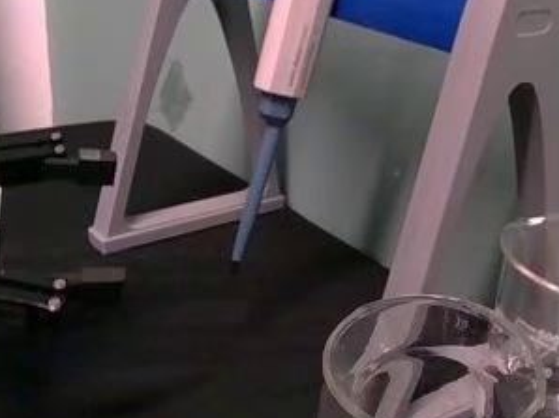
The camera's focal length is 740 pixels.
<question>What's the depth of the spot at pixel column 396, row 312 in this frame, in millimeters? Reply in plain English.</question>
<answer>The camera is separated from the spot at pixel column 396, row 312 by 164 mm.</answer>
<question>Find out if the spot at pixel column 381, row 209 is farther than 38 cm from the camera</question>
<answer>Yep</answer>
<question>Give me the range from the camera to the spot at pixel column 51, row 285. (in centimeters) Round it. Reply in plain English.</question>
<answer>The distance between the lens and the spot at pixel column 51, row 285 is 32 cm.</answer>
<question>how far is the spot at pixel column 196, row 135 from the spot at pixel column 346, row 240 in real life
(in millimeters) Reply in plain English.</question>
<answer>The straight-line distance between the spot at pixel column 346, row 240 and the spot at pixel column 196, row 135 is 247 mm.</answer>
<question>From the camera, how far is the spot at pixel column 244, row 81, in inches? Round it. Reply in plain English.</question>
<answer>From the viewpoint of this photo, the spot at pixel column 244, row 81 is 24 in away.</answer>
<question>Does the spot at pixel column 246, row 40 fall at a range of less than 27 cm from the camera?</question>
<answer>Nope</answer>
